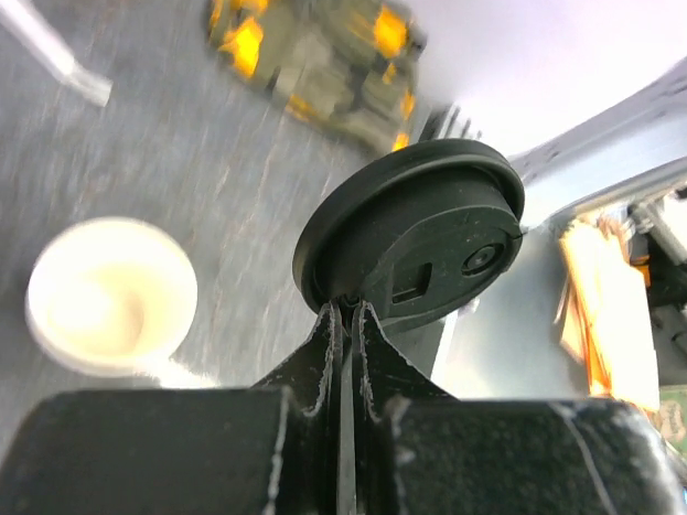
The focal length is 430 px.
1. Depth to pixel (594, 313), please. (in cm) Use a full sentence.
From the lens, pixel (594, 313) is about 73.4cm away.
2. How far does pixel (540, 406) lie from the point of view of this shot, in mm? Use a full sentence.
In camera coordinates, pixel (540, 406) has a depth of 33mm.
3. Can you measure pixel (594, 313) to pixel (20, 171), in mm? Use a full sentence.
The distance from pixel (594, 313) to pixel (20, 171) is 807mm.
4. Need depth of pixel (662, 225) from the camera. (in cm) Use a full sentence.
Looking through the camera, pixel (662, 225) is about 116.5cm away.
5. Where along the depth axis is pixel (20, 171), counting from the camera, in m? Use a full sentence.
The distance between the lens and pixel (20, 171) is 0.325m.
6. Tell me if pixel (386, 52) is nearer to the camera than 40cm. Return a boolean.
false
